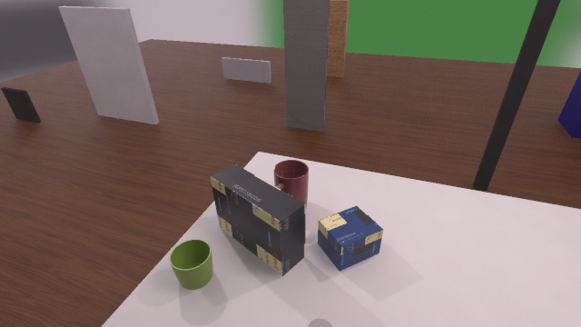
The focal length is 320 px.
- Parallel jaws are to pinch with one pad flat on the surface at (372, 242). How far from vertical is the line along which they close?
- 90 degrees
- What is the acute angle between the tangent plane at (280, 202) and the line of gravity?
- 90 degrees
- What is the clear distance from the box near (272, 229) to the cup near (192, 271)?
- 6.4 cm
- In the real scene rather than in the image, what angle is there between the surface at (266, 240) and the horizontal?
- 90 degrees
